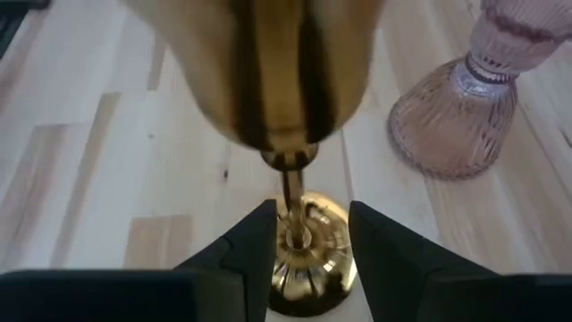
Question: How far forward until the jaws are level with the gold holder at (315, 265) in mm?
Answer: 21

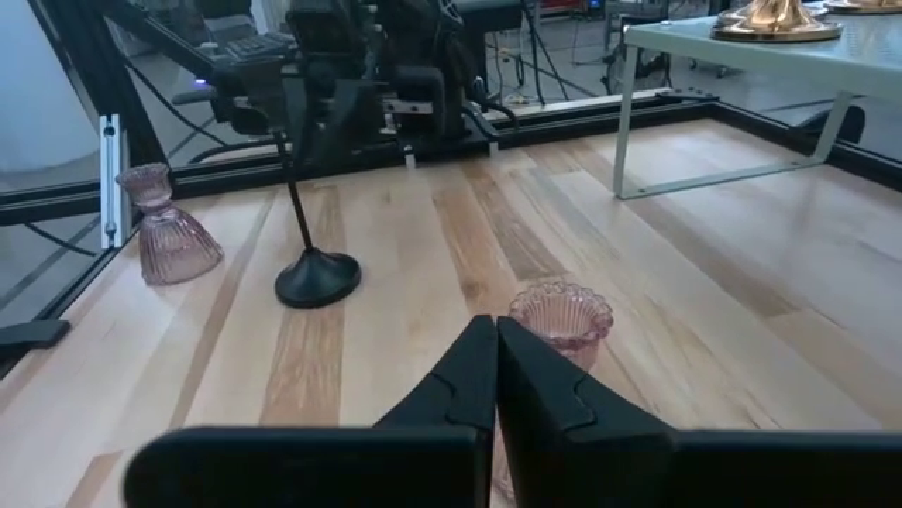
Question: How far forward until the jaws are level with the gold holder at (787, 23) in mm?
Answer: 197

